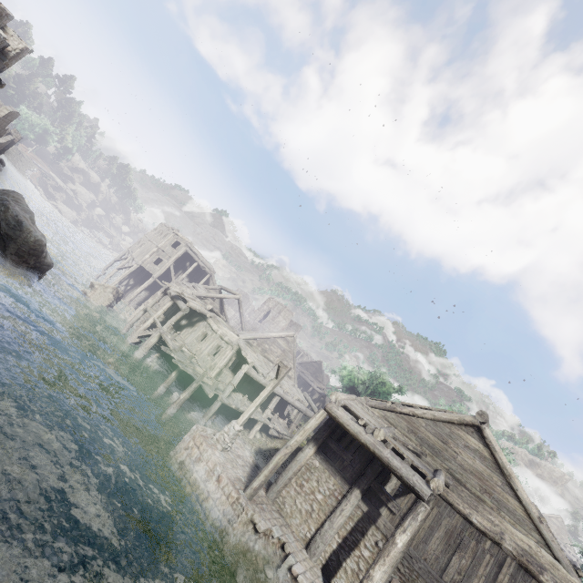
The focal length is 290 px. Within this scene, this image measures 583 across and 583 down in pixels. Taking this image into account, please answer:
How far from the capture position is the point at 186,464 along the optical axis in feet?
40.4

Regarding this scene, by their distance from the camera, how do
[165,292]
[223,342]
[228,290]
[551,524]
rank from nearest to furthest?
[223,342], [165,292], [228,290], [551,524]

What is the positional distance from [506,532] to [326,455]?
672 centimetres

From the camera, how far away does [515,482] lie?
34.4 feet

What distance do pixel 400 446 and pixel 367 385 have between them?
73.3 feet

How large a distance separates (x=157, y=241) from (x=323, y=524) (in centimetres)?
3271

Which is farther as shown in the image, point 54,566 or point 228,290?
point 228,290

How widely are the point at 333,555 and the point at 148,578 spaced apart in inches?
284

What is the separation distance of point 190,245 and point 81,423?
27.1 metres

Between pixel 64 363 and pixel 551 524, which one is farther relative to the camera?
pixel 551 524

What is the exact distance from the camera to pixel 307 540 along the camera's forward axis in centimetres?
1180

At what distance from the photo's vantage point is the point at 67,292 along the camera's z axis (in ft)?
73.0

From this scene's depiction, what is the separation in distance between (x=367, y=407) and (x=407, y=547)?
500 cm

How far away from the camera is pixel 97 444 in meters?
10.1

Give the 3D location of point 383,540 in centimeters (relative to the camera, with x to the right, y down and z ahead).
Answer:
(350, 942, 1102)

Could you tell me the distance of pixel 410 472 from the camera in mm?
10125

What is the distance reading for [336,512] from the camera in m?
11.7

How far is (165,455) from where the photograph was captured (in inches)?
498

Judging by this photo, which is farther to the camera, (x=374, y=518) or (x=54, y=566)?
(x=374, y=518)

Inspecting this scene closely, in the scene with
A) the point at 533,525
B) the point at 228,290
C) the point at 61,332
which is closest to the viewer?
the point at 533,525

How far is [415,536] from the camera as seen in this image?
10789 mm

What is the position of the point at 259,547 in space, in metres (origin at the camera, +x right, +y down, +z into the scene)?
(-1.20, 9.48, 10.81)

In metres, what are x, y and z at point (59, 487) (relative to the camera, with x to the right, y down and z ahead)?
(-6.04, 5.11, 7.59)
